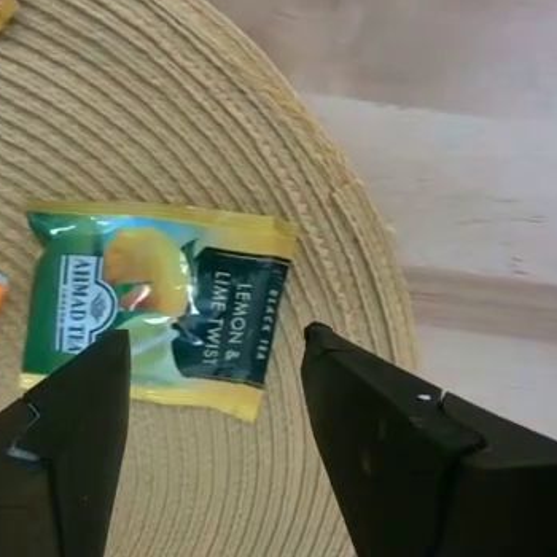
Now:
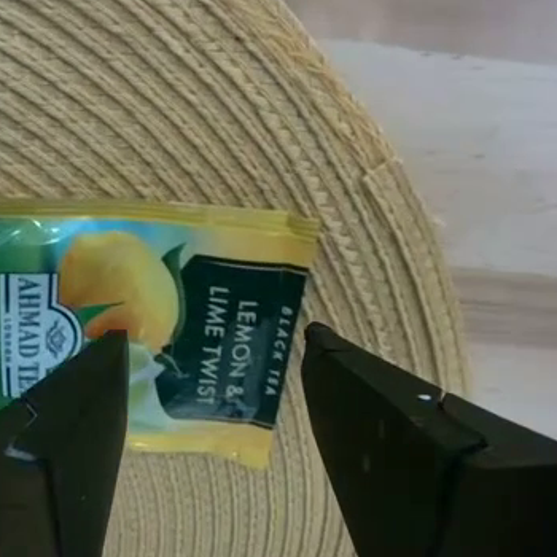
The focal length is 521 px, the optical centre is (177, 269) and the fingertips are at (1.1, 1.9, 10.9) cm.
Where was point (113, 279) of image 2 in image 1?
[144, 263]
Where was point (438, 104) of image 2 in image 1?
[389, 142]
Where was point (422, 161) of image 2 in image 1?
[377, 183]
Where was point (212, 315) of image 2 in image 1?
[217, 294]
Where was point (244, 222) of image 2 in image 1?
[242, 223]
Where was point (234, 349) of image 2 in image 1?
[233, 321]
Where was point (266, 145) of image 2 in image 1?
[261, 168]
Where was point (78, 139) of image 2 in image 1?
[123, 159]
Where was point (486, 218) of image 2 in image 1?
[427, 228]
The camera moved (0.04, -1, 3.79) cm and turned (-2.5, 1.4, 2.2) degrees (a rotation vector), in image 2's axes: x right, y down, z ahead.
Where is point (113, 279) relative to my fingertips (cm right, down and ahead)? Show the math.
Same point in image 1: (144, 263)
Lens distortion: small
Without the rotation = (144, 263) rotated by (2.5, -1.4, -2.2) degrees = (130, 242)
Disparity in y = 242 − 279 = -37 px
Pixels from centre = 242 − 269 = -27 px
Depth = (focal length × move down − pixels from centre × move ahead) ÷ disparity = (521 × (-1) − (-27) × 3.79) ÷ (-37) = (-521 − (-102.33)) ÷ (-37) = -418.67 ÷ (-37) = 11.3 cm
Right of the camera = (x − centre x) × depth ÷ focal length = (113 − 177) × 11.3 ÷ 521 = -1.4 cm
Down from the camera = (y − centre y) × depth ÷ focal length = (279 − 269) × 11.3 ÷ 521 = 0.2 cm
Offset = (right, down, depth) − fingertips = (-1.4, 0.2, 11.3) − (1.1, 1.9, 10.9) = (-2.5, -1.7, 0.4) cm
Between the fingers? maybe
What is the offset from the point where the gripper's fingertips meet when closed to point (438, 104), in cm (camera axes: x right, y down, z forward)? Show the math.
Same point in image 1: (389, 142)
Lens distortion: small
Without the rotation = (389, 142) rotated by (2.5, -1.4, -2.2) degrees = (371, 111)
Disparity in x = 371 − 438 = -67 px
Pixels from centre = 371 − 177 = 194 px
Depth = (focal length × move right − pixels from centre × move ahead) ÷ disparity = (521 × 0.04 − 194 × 3.79) ÷ (-67) = (20.84 − 735.26) ÷ (-67) = -714.42 ÷ (-67) = 10.7 cm
Right of the camera = (x − centre x) × depth ÷ focal length = (438 − 177) × 10.7 ÷ 521 = 5.4 cm
Down from the camera = (y − centre y) × depth ÷ focal length = (104 − 269) × 10.7 ÷ 521 = -3.4 cm
Offset = (right, down, depth) − fingertips = (5.4, -3.4, 10.7) − (1.1, 1.9, 10.9) = (4.3, -5.3, -0.2) cm
Between the fingers? no
